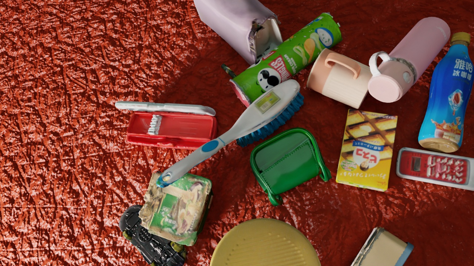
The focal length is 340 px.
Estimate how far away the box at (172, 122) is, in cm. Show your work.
Edge pixels: (115, 106), (215, 112)
Actual span across the line of sight ~ 20.6 cm
Apparent span = sqrt((215 - 115)**2 + (112 - 106)**2) = 100 px
Depth = focal length * actual span / apparent span = 340 * 20.6 / 100 = 70.0 cm
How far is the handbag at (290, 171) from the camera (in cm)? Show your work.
Edge pixels: (257, 180), (319, 149)
Actual span across the line of sight ~ 13.0 cm
Apparent span = sqrt((319 - 257)**2 + (180 - 149)**2) = 69 px
Depth = focal length * actual span / apparent span = 340 * 13.0 / 69 = 64.1 cm
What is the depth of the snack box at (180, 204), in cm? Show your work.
Edge pixels: (189, 173), (167, 239)
Actual span across the line of sight ~ 13.1 cm
Apparent span = sqrt((189 - 167)**2 + (239 - 173)**2) = 70 px
Depth = focal length * actual span / apparent span = 340 * 13.1 / 70 = 63.6 cm
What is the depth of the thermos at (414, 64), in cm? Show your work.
Edge pixels: (440, 18), (370, 94)
Actual span across the line of sight ~ 18.1 cm
Apparent span = sqrt((440 - 370)**2 + (94 - 18)**2) = 103 px
Depth = focal length * actual span / apparent span = 340 * 18.1 / 103 = 59.7 cm
